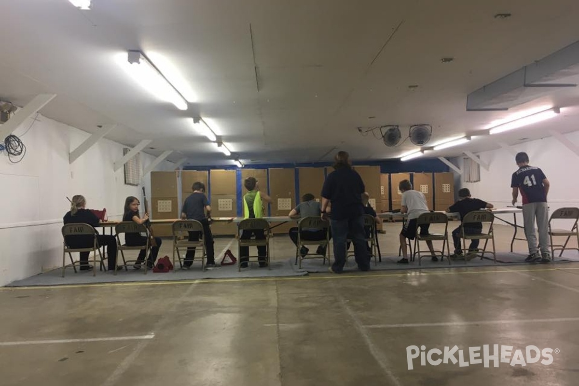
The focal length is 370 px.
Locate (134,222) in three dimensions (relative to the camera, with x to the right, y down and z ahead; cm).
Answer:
(-239, 46, 564)

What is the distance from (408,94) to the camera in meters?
6.23

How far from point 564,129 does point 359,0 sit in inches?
378

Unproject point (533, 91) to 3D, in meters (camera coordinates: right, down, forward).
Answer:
(3.60, -1.50, 5.41)

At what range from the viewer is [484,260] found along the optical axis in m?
6.23

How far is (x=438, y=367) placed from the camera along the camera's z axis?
2480mm

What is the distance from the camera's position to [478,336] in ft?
9.71

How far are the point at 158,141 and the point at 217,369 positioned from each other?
879 cm

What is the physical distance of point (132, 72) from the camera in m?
4.70

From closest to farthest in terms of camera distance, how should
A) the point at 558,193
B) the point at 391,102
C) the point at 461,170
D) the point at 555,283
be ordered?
the point at 555,283, the point at 391,102, the point at 558,193, the point at 461,170

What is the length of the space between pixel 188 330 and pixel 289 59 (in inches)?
128

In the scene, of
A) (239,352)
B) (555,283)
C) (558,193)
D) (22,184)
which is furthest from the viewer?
(558,193)

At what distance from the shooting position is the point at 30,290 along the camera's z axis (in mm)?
4957

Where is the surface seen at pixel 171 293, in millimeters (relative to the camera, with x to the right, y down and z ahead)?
(-1490, 1264, 4625)

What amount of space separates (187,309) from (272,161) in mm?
13307

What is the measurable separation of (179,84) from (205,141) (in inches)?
202

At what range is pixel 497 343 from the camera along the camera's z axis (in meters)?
2.80

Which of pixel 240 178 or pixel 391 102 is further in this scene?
pixel 240 178

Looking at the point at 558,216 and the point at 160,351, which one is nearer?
the point at 160,351

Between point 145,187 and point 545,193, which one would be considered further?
point 145,187

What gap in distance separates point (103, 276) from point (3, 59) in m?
3.25

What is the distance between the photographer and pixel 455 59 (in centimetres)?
469

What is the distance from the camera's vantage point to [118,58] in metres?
4.23
